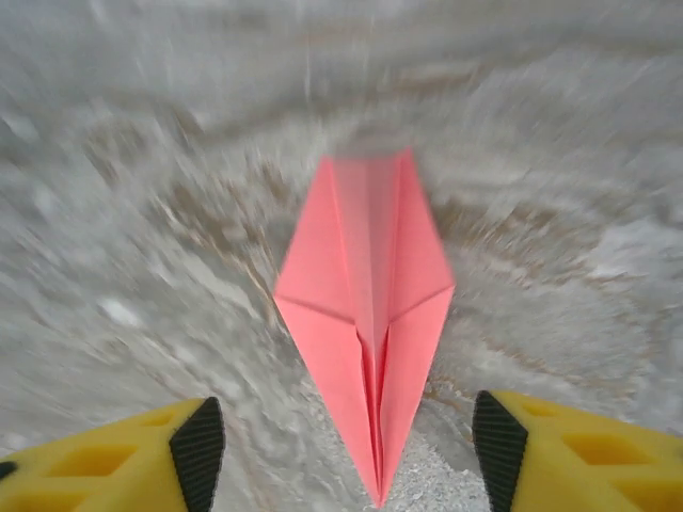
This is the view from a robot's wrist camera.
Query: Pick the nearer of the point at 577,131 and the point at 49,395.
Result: The point at 577,131.
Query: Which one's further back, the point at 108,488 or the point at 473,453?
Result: The point at 473,453.
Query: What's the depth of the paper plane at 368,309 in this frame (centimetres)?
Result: 23.3 centimeters.
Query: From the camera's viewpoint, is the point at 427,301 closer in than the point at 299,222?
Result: Yes.
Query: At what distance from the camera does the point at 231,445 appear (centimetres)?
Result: 25.4 centimeters.
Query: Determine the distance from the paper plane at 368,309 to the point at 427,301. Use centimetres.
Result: 3.3 centimeters.
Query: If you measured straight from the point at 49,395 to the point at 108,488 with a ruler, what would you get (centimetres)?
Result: 28.8 centimeters.
